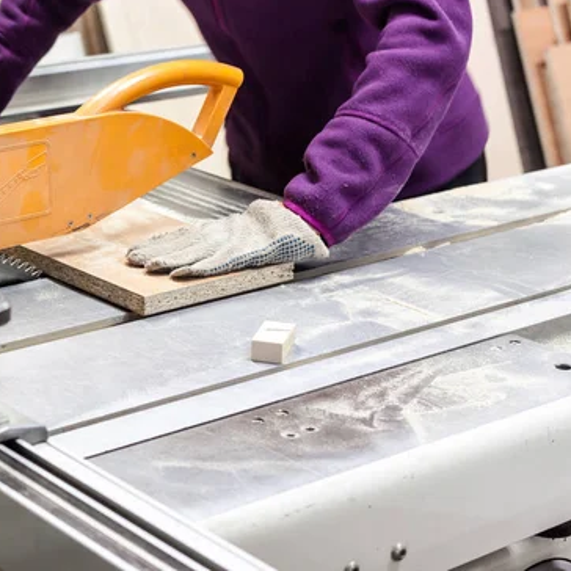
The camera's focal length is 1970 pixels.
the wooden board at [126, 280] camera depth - 1.9 meters
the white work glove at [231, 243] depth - 1.9 meters
